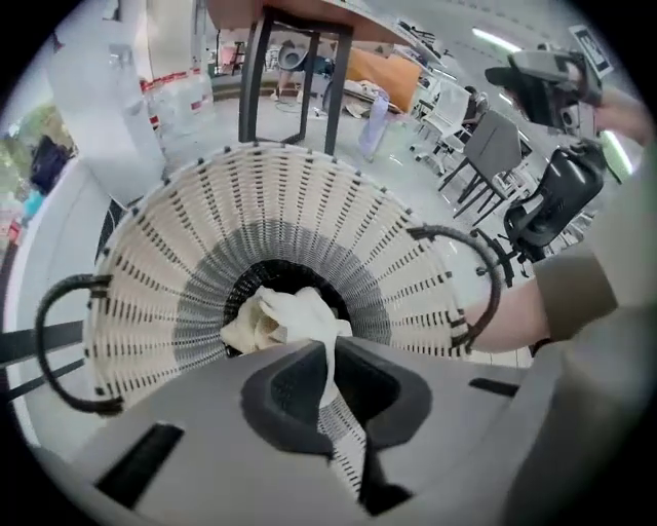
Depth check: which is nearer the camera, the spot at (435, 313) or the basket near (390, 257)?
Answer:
Closer: the spot at (435, 313)
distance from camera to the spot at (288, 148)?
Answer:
Close to 18.4 centimetres.
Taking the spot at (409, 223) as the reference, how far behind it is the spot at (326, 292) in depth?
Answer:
Just about 24.3 centimetres.
